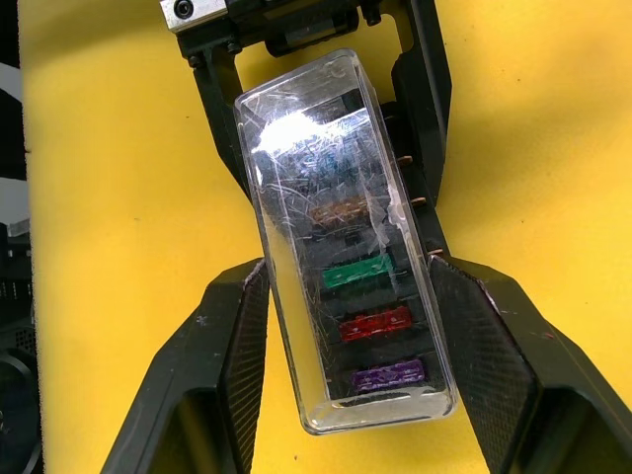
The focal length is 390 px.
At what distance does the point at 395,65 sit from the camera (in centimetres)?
11.8

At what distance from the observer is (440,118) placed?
11.6cm

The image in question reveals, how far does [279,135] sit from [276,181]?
0.014m

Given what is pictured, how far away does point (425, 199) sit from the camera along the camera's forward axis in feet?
0.402

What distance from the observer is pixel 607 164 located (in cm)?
12.2

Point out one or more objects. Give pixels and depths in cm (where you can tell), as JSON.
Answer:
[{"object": "small fuses", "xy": [359, 297], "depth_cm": 10.2}, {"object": "scratched clear cover", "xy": [341, 178]}]

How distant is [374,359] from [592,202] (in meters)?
0.087

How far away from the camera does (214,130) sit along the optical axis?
0.425ft

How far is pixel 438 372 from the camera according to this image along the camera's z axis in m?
0.092

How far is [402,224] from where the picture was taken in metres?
0.103

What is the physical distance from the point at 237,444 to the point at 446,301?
56mm

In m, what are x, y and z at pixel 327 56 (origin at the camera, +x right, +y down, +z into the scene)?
(0.003, -0.053, 0.114)

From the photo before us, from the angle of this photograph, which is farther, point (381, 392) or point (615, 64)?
point (615, 64)

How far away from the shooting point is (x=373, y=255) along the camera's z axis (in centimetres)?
10.6

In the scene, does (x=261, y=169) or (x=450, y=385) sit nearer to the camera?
(x=450, y=385)

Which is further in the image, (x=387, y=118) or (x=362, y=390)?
(x=387, y=118)

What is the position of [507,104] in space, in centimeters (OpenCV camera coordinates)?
(6.5, -4.5, 13.2)

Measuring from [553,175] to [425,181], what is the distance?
4.3cm
